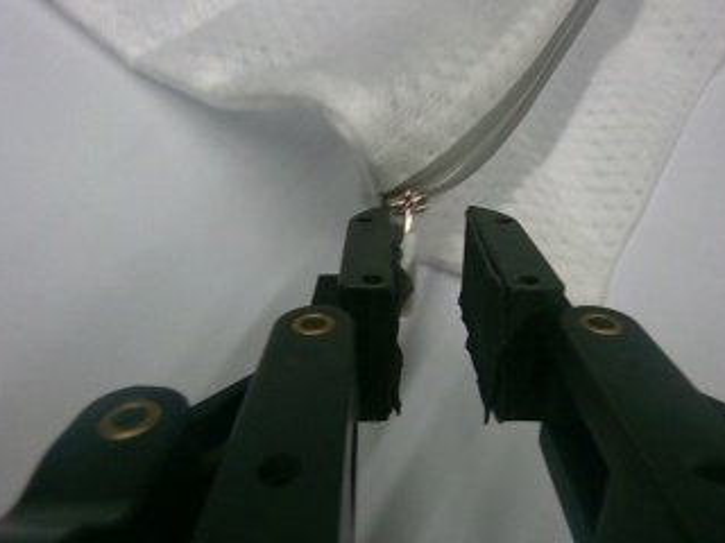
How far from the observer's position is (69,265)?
0.417ft

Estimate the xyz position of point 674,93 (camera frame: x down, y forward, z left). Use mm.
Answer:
(-63, 166, -111)

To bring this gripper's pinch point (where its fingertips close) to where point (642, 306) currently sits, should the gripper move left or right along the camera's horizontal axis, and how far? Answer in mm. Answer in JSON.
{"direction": "right", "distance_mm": 67}

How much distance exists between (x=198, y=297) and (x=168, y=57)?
0.08m

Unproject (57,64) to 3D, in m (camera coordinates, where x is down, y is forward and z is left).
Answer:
(-0.061, 0.150, 0.089)

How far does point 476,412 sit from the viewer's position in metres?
0.12

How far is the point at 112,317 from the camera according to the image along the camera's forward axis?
12.3 cm

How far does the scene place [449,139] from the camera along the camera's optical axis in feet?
0.39

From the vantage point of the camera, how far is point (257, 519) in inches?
1.79

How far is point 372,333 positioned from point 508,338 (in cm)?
2.2

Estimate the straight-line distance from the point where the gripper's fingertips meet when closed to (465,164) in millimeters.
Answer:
39

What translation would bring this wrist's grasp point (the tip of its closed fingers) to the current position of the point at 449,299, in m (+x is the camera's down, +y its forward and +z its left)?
(0.012, 0.023, -0.011)

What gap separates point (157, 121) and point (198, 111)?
0.01m

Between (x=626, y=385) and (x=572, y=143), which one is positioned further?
(x=572, y=143)

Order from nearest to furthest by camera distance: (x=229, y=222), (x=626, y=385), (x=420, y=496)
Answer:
(x=626, y=385)
(x=420, y=496)
(x=229, y=222)

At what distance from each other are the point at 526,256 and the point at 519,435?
55mm

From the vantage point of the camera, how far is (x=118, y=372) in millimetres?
118

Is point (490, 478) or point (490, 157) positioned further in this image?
point (490, 157)

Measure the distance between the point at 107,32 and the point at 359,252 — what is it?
12.2cm

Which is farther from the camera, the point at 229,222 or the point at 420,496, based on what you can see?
the point at 229,222

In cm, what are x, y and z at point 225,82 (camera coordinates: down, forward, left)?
(-5.5, 14.7, 4.0)

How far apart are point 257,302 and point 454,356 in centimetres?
5.2

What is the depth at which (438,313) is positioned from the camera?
12.9 centimetres

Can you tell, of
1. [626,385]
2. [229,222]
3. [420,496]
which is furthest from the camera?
[229,222]

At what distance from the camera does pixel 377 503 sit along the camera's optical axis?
111 mm

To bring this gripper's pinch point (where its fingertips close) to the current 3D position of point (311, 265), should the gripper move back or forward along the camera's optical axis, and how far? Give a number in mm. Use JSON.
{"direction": "forward", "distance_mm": 25}

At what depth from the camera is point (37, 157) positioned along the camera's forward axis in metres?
0.14
